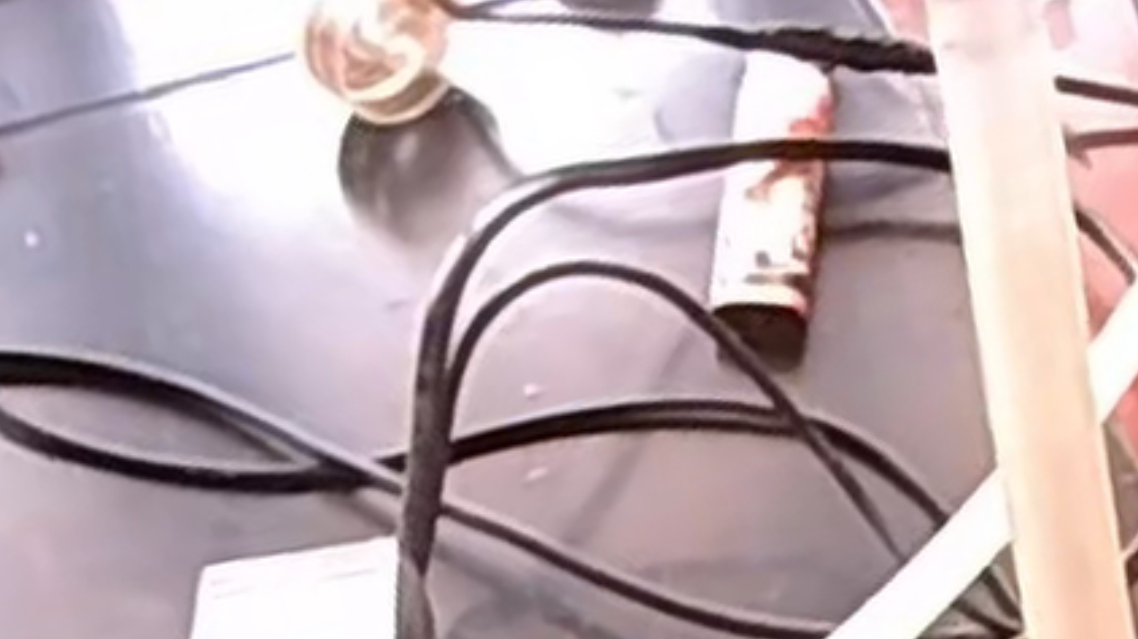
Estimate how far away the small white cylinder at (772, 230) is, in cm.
40.5
